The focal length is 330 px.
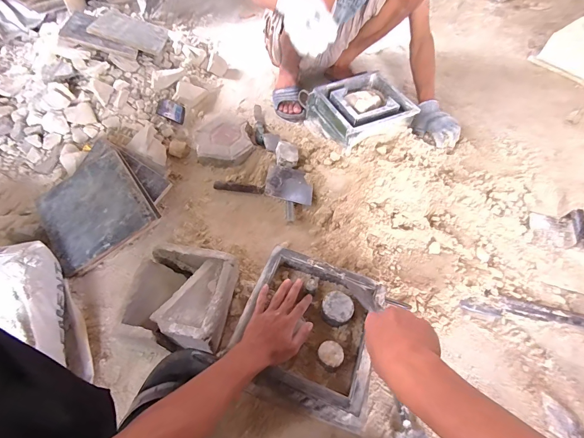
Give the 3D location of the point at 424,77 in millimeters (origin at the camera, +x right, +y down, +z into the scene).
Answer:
(417, -453, 1092)

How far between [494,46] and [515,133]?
0.546 metres

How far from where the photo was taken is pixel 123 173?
0.827m

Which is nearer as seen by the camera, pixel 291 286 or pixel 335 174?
pixel 291 286

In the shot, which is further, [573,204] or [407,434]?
[573,204]

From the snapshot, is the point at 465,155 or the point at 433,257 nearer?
the point at 433,257

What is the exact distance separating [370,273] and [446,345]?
0.689 ft

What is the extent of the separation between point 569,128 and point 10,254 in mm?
1595

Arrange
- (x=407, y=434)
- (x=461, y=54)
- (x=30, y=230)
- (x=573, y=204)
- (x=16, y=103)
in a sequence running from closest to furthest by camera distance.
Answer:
(x=407, y=434) < (x=30, y=230) < (x=573, y=204) < (x=16, y=103) < (x=461, y=54)

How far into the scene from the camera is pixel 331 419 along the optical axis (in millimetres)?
616

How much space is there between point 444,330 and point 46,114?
1.263m

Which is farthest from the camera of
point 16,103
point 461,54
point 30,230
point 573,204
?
point 461,54

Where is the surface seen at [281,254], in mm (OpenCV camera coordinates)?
(-26, 76, 699)

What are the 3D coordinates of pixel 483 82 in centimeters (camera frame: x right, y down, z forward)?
(70.0, -50.2, 128.3)

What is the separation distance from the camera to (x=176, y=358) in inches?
25.78

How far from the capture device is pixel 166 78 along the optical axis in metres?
1.121

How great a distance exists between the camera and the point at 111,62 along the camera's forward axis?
1.096 metres

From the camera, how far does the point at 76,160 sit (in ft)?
2.962

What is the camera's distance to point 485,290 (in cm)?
79.1

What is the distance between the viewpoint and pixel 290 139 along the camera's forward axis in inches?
42.08

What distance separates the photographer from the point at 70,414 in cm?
31.9

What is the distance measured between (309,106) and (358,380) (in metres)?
0.797

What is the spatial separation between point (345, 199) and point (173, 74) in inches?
30.34
